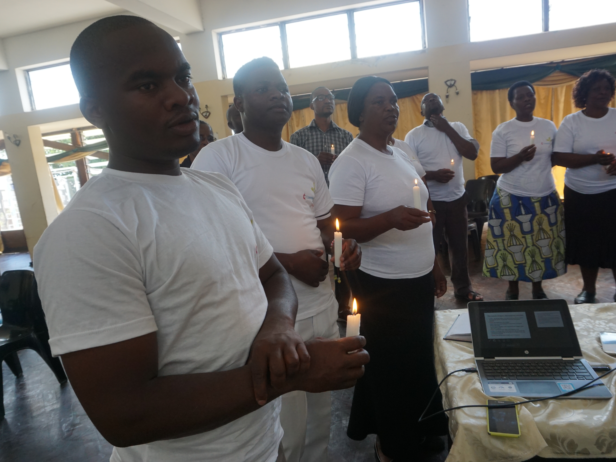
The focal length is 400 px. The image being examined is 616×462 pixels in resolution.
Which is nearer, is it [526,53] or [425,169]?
[425,169]

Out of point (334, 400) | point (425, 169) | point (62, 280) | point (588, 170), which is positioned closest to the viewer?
point (62, 280)

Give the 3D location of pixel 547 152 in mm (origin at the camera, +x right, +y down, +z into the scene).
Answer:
(1906, -621, 3142)

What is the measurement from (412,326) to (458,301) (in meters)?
2.04

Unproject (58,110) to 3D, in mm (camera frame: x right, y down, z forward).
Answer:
(-4578, -2206, 7277)

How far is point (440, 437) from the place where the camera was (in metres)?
1.95

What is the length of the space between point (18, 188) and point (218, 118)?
459 centimetres

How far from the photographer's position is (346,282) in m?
1.67

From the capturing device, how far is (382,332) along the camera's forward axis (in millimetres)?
1756

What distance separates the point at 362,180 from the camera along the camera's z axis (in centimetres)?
179

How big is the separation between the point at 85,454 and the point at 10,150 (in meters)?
7.59

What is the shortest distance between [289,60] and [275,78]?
203 inches

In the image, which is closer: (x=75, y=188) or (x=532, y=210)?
(x=532, y=210)

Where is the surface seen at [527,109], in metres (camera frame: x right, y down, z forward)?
(1.73, -0.96, 3.12)

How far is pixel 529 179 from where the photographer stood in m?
3.08

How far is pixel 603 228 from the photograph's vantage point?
9.91 ft

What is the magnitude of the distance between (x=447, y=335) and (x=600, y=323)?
0.53 m

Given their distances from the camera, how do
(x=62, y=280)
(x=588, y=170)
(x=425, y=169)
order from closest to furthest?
(x=62, y=280) < (x=588, y=170) < (x=425, y=169)

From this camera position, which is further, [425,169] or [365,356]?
[425,169]

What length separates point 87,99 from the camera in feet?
2.48

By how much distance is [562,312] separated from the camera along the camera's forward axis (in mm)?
1203

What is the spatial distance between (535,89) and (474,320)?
21.4ft

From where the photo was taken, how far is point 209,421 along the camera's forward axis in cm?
66
